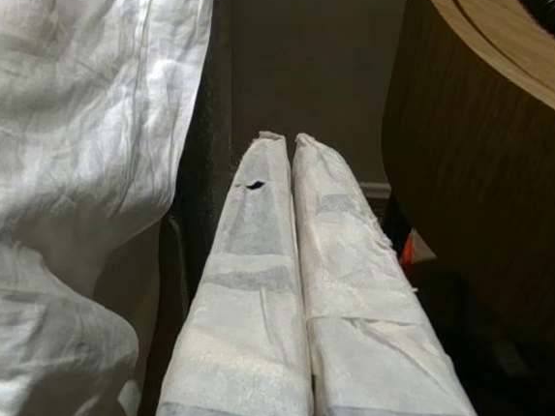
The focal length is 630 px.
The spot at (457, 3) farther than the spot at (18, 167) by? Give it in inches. 5.7
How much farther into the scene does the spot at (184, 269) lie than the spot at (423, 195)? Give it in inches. 7.4
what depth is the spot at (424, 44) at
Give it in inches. 15.3
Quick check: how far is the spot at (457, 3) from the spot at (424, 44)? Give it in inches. 1.2
